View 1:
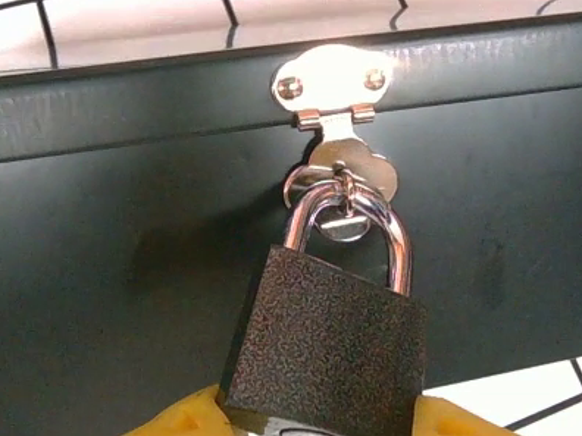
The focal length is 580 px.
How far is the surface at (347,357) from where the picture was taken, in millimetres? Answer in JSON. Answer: {"result_mm": 90}
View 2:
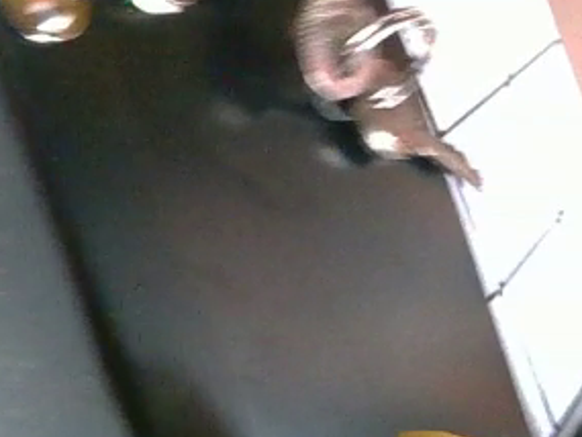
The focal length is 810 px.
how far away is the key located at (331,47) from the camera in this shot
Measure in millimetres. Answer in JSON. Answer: {"result_mm": 118}
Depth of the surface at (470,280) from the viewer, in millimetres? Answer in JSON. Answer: {"result_mm": 149}
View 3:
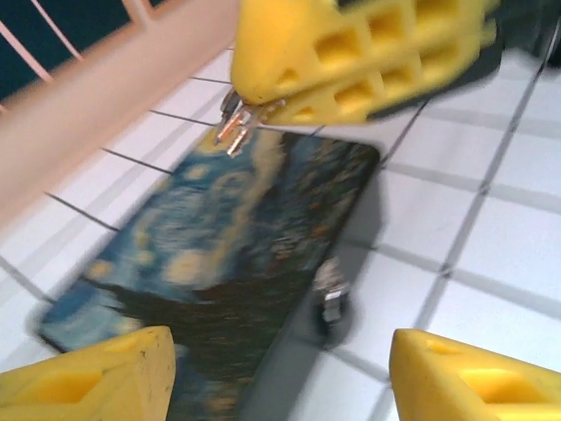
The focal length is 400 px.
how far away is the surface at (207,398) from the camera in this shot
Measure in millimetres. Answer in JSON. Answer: {"result_mm": 210}
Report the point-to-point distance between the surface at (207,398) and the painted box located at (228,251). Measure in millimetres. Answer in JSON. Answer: {"result_mm": 97}
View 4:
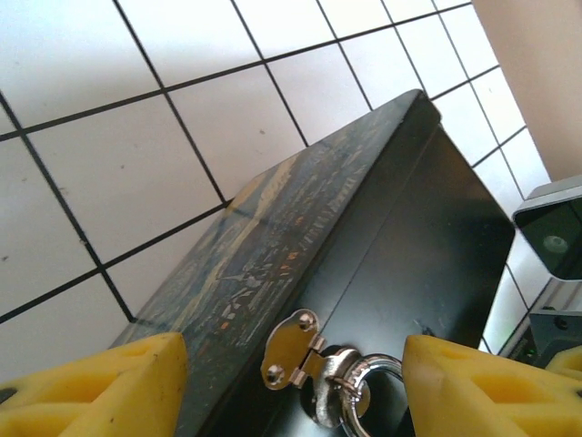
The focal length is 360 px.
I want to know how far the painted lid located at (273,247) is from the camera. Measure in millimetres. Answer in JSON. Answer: {"result_mm": 145}
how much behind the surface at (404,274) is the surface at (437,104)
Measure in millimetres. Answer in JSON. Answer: {"result_mm": 314}
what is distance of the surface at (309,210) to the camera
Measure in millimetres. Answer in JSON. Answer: {"result_mm": 145}
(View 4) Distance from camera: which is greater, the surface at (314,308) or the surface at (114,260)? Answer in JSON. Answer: {"result": "surface at (114,260)"}
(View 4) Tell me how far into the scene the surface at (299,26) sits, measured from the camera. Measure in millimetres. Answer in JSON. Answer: {"result_mm": 355}
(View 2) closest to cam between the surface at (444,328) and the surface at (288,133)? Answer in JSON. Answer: {"result": "surface at (288,133)"}
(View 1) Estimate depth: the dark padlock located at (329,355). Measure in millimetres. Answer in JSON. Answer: {"result_mm": 89}
